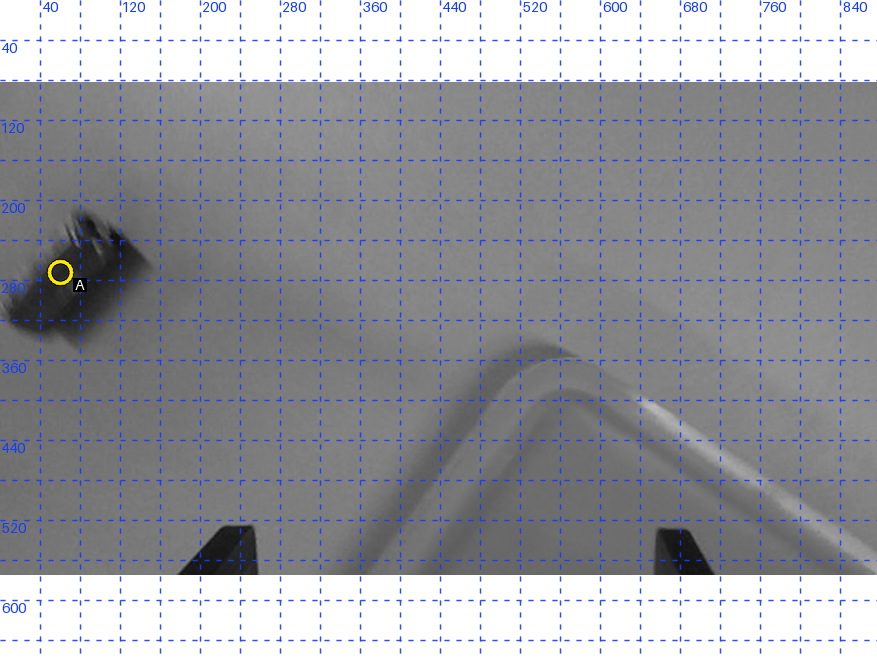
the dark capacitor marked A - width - 27 mm
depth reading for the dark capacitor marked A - 328 mm
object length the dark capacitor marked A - 65 mm
